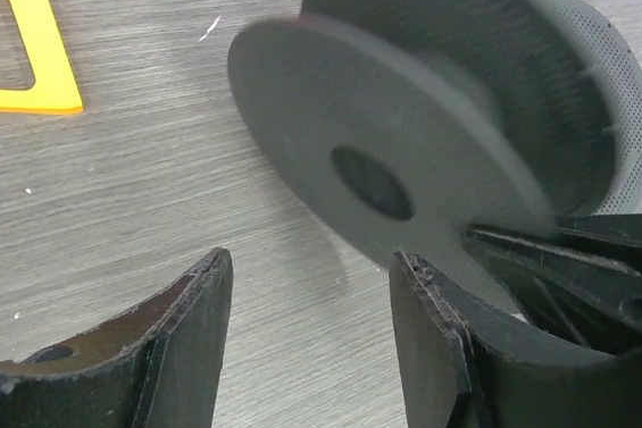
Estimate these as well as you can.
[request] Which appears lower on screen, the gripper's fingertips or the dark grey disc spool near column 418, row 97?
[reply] the gripper's fingertips
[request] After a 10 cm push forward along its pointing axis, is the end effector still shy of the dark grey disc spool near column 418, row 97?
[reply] no
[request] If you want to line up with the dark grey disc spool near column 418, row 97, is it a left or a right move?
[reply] right
